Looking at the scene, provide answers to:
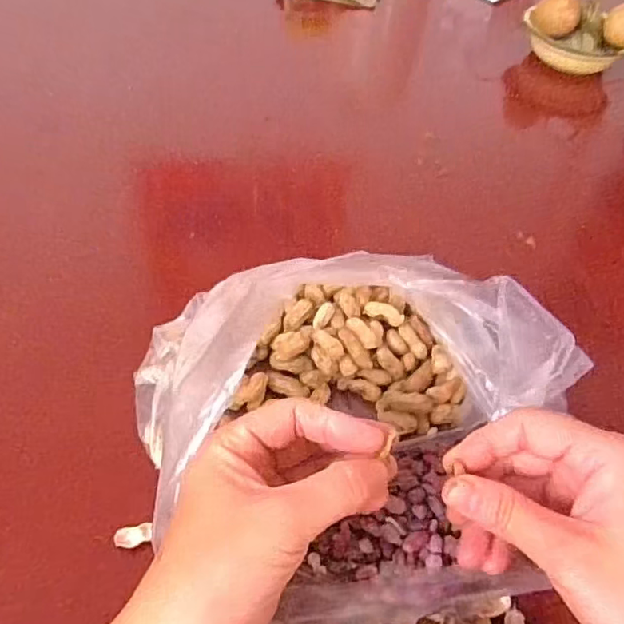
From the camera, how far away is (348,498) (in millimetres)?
226

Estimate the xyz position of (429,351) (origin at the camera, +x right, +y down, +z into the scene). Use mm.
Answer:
(77, 26, 365)

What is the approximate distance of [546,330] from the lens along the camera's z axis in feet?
0.982

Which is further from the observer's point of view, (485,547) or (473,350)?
(473,350)

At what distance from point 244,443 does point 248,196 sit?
650 mm

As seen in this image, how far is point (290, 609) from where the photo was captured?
27.7 cm

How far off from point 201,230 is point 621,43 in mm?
606

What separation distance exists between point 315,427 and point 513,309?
0.132m

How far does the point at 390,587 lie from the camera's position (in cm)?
28.2

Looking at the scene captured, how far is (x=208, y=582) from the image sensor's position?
0.205 metres

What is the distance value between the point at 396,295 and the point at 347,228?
0.545 m

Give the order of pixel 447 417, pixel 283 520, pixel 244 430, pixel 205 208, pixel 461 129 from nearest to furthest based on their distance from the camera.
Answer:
pixel 283 520
pixel 244 430
pixel 447 417
pixel 205 208
pixel 461 129

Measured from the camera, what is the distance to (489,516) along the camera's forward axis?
9.59 inches

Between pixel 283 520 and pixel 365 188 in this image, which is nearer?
pixel 283 520

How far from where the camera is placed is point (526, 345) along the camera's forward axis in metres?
0.297

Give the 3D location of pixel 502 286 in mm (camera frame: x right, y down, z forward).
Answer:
(108, -15, 315)

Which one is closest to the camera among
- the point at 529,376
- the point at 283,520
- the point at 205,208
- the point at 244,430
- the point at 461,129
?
the point at 283,520

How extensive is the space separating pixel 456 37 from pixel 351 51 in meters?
0.167

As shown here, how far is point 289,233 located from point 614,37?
0.500 m

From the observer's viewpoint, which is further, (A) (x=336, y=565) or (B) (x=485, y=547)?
(A) (x=336, y=565)

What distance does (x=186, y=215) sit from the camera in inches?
33.74

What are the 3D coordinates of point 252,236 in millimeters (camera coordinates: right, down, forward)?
(-91, -117, 868)

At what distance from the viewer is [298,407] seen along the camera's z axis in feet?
0.861
